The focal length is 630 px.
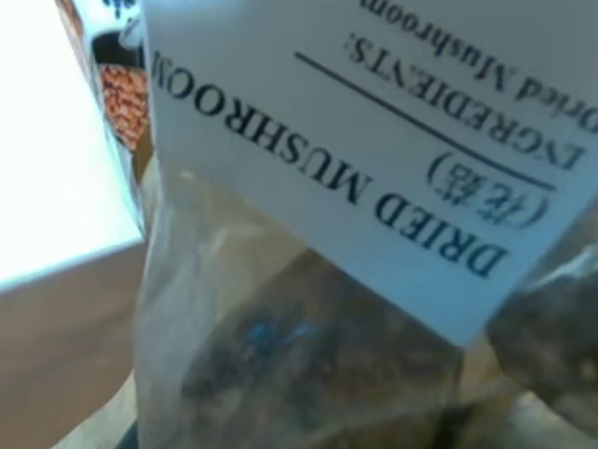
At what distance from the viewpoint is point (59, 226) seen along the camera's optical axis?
63.0 cm

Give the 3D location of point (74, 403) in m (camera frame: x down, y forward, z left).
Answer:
(0.173, 0.601, 0.218)

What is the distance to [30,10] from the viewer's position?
0.43 m

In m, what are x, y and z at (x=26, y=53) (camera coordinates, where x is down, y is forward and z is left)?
(-0.130, 0.459, 0.208)

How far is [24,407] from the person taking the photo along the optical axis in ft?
2.00

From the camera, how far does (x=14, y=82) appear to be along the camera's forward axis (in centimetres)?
47.6

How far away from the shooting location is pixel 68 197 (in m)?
0.60

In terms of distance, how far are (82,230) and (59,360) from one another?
0.440 feet

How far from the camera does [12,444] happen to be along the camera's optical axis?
0.59 metres

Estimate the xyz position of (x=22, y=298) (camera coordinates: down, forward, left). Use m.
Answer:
(0.082, 0.677, 0.306)

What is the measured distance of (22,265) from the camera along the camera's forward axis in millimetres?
665

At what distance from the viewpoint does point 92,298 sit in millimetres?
660

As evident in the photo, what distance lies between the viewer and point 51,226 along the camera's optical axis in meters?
0.63
